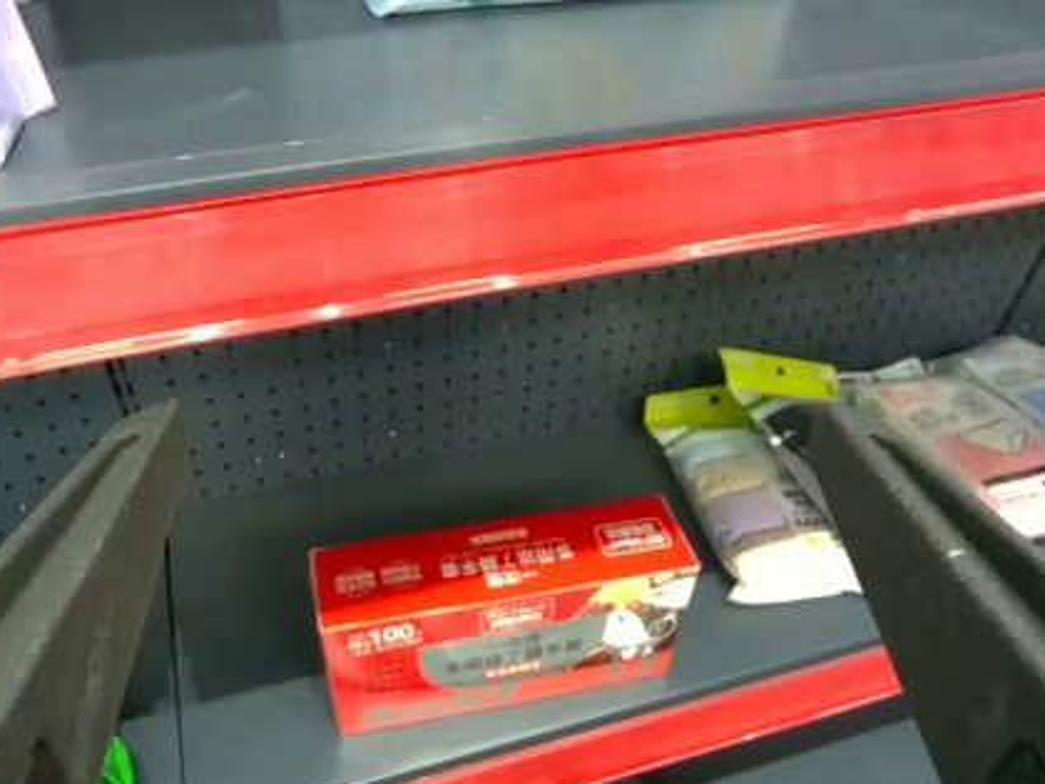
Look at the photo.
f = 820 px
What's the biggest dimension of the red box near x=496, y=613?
23.2 centimeters
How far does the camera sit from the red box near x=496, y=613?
49.1 centimeters
